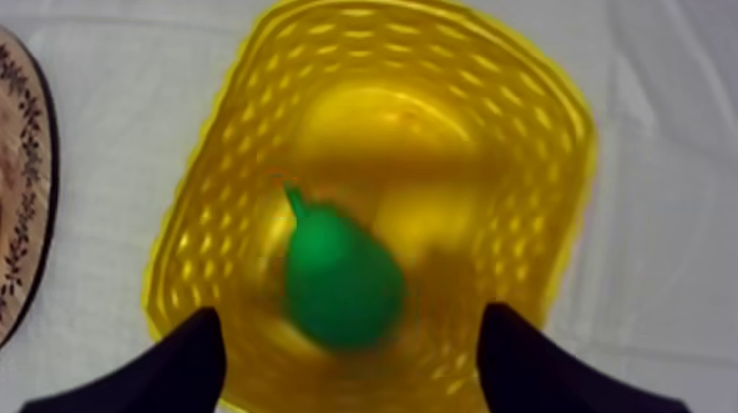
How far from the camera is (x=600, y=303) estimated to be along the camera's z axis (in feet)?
1.02

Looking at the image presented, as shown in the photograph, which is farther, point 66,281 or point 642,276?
point 642,276

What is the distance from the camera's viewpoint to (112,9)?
31.2 cm

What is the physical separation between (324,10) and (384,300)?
164 mm

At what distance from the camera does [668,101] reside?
12.89 inches

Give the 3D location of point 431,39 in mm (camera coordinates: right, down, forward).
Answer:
(34, -90, 248)

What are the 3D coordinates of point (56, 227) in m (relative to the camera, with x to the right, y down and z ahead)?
(-0.224, 0.014, 0.296)

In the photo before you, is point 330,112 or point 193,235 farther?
point 330,112

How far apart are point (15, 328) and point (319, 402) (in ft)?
0.82

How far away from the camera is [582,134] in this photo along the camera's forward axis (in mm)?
224

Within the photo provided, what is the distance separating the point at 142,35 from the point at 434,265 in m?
0.26

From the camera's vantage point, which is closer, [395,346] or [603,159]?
[395,346]

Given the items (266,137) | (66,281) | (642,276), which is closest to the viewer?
(266,137)

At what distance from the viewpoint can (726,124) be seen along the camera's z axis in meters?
0.33

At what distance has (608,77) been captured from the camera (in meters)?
0.33

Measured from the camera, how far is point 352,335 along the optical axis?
0.886 ft

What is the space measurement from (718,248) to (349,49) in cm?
32.6

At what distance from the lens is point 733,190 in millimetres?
325

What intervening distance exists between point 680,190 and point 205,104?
0.36 meters

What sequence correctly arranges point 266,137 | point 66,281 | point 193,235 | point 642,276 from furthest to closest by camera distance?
point 642,276 → point 66,281 → point 266,137 → point 193,235

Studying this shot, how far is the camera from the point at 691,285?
31.6 centimetres

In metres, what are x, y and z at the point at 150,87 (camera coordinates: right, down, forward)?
(-0.153, -0.083, 0.308)

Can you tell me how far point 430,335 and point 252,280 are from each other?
0.11m
